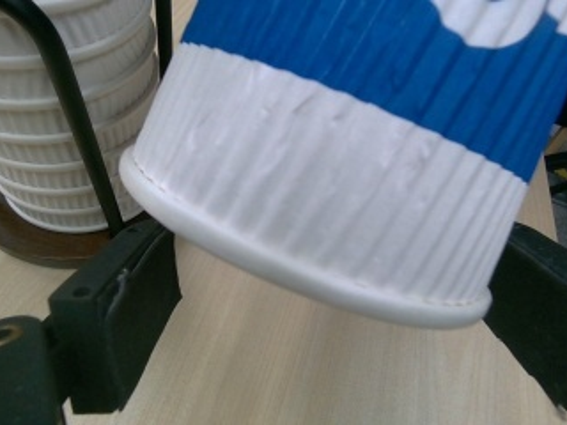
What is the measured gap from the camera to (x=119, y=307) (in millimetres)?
69

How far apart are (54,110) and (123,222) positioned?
70 millimetres

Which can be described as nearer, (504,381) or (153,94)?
(153,94)

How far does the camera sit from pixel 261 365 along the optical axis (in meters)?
0.172

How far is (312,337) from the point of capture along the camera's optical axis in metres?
0.185

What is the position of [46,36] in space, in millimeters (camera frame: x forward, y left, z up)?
(96, 60, 45)

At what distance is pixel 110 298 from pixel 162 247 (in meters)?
0.021

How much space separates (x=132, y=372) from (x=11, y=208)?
148 mm

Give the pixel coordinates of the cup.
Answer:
(335, 177)

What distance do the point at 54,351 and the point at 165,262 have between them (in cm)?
3.0

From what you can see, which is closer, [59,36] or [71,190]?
[59,36]

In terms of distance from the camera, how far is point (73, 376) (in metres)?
0.067

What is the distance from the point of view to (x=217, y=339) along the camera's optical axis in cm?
17.5

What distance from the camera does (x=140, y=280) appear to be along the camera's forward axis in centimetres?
7.8

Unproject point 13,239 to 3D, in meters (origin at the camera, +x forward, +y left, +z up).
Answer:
(0.172, 0.122, -0.012)

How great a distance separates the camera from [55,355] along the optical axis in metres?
0.064

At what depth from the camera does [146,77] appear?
5.64 inches

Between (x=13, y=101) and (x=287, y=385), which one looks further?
(x=287, y=385)
